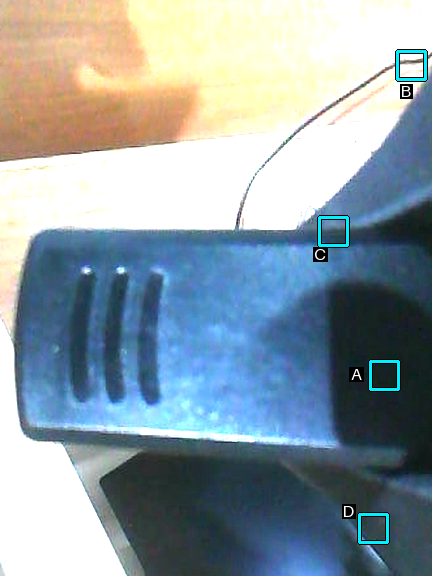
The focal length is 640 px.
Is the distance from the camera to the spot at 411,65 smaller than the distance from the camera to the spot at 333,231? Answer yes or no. no
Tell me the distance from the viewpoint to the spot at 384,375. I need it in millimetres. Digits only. 77
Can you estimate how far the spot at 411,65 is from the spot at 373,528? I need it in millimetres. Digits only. 930
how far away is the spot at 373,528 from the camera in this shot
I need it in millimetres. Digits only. 79
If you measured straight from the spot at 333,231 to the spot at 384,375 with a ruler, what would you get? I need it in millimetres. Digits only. 21
